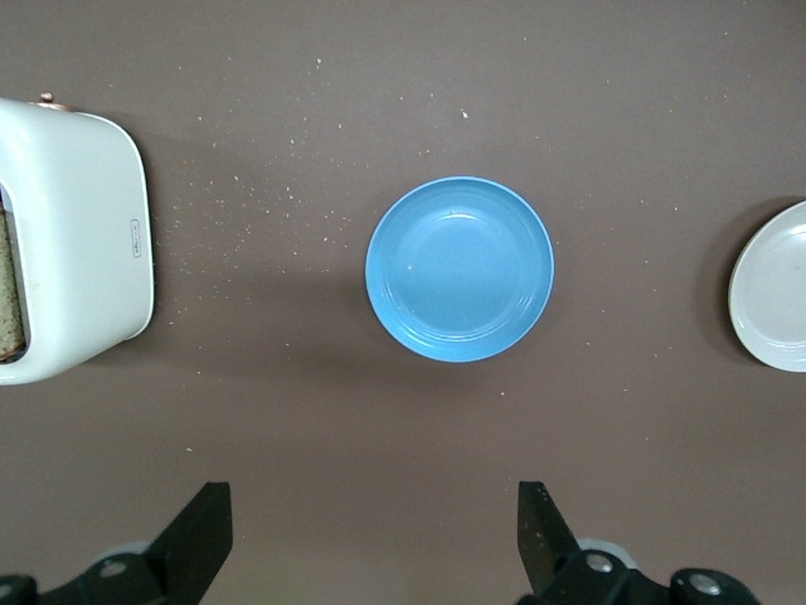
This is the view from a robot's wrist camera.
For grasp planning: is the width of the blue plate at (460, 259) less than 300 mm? yes
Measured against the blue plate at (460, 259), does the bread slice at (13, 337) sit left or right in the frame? left
